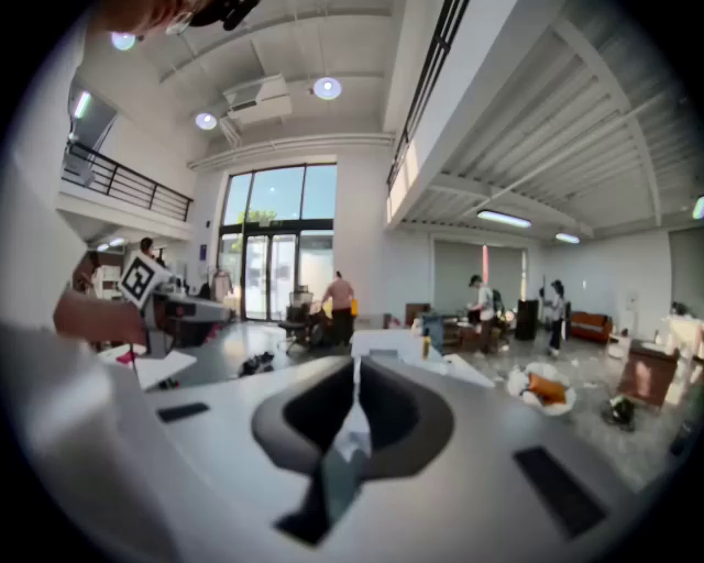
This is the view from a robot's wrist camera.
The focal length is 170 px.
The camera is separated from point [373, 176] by 3.87 m.
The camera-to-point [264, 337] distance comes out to 3.18 m.
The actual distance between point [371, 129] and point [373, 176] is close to 1.44 m.
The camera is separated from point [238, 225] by 4.10 m.
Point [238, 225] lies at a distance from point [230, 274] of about 1.42 m.
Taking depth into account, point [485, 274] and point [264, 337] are 5.79 m apart.
